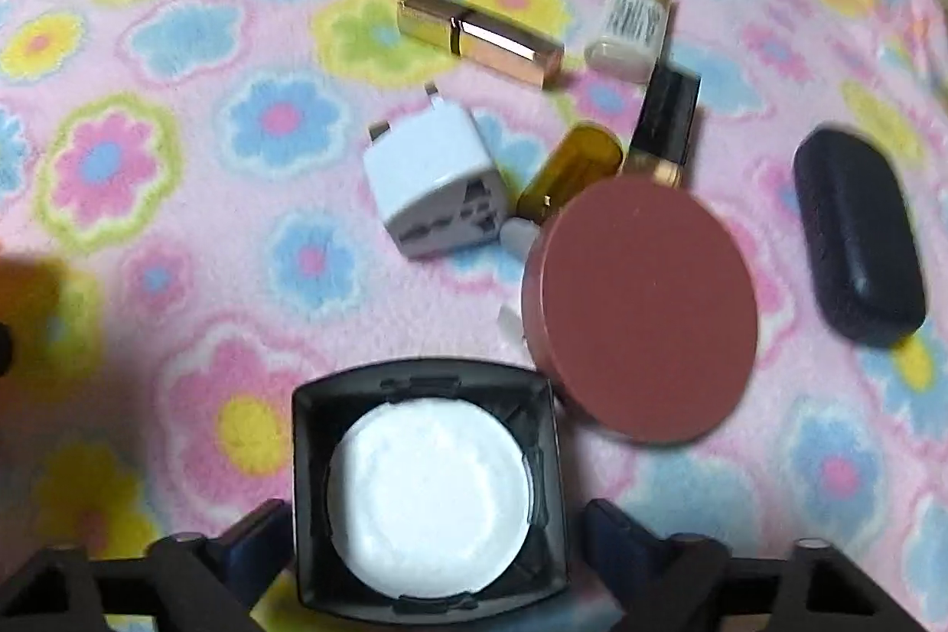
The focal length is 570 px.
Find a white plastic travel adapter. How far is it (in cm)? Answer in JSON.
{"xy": [434, 185], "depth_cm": 14.5}
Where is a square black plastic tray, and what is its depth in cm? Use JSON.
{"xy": [426, 483], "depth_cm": 12.4}
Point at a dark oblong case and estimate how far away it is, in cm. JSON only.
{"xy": [858, 245], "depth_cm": 15.2}
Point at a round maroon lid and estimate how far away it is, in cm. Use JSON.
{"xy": [643, 311], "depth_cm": 14.3}
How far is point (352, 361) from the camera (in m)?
0.164
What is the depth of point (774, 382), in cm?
16.3
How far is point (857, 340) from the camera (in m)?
0.164
